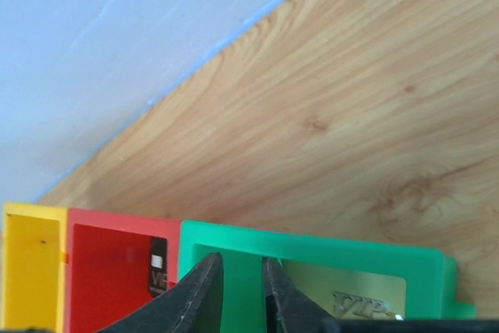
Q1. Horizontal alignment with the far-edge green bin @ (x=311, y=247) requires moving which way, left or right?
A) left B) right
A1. B

